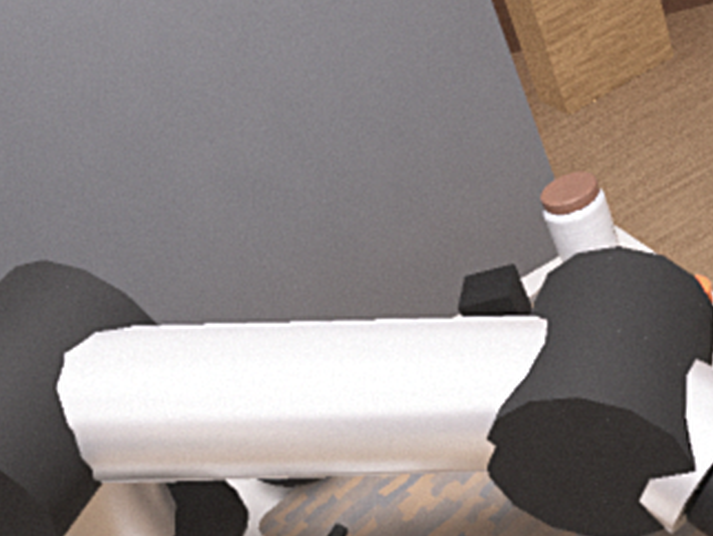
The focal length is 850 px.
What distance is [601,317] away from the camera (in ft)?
1.319

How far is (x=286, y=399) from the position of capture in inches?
16.26

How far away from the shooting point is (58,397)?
16.77 inches

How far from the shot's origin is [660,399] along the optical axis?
367 mm

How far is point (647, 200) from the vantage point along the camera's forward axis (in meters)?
2.289
